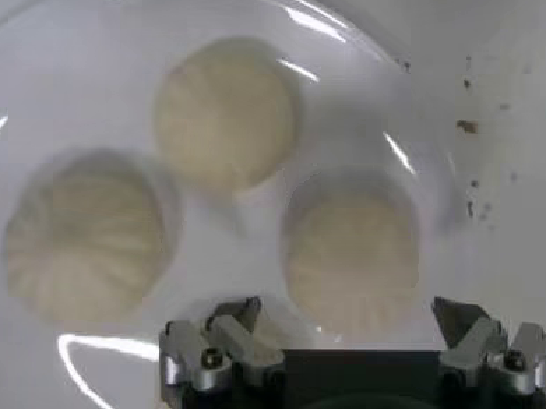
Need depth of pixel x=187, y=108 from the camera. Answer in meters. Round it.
0.25 m
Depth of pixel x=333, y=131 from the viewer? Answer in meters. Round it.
0.26 m
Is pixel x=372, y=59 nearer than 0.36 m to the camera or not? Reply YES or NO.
YES
